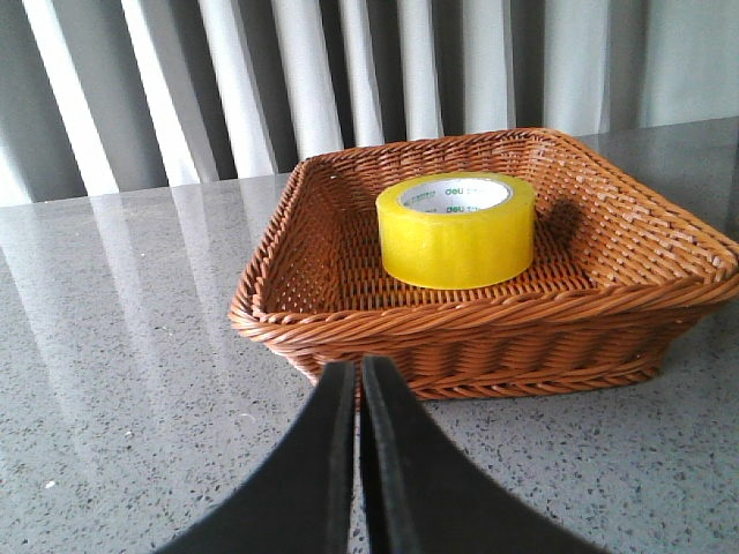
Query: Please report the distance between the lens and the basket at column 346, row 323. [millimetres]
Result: 252 millimetres
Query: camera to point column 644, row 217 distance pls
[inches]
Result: 13.2 inches
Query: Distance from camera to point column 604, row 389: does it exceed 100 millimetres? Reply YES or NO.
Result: YES
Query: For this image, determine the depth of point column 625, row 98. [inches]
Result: 30.3 inches
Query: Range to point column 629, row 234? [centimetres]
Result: 34.8 centimetres
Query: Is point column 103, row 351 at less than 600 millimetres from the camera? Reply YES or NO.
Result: YES
